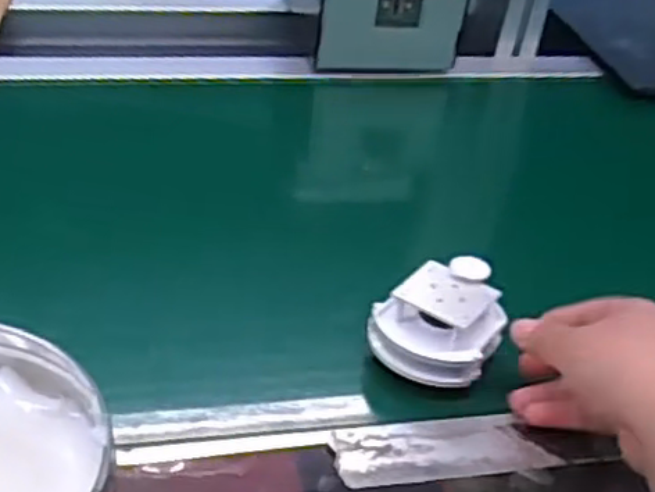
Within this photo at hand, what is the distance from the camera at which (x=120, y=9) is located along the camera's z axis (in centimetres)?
87.9

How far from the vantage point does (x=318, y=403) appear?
0.475 metres

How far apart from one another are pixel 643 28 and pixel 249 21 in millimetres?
389

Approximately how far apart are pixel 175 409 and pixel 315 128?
411 mm

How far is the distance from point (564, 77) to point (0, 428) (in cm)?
67.6

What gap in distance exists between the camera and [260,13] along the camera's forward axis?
2.961ft

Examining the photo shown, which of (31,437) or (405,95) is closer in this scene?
(31,437)

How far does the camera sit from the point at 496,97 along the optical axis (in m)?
0.866

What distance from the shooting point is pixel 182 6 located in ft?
2.950

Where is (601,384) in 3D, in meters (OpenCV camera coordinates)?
(0.120, 0.061, 0.394)

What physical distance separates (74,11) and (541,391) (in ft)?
2.015

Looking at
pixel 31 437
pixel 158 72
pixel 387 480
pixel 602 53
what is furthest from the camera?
pixel 602 53

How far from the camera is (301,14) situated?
2.925 ft

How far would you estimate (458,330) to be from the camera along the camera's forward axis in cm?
45.9

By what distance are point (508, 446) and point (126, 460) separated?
18.7 cm

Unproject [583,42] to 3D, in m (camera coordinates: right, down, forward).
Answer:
(0.239, -0.188, 0.875)

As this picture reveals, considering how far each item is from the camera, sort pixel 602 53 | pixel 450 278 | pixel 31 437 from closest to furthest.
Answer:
pixel 31 437, pixel 450 278, pixel 602 53

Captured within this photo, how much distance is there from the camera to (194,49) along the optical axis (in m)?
0.888

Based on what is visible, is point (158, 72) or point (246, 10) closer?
point (158, 72)

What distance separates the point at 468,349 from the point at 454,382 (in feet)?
0.064

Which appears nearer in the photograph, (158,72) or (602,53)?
(158,72)

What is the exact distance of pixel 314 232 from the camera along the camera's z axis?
935 mm

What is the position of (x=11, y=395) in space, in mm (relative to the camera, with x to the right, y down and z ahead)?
(-119, 56, 329)
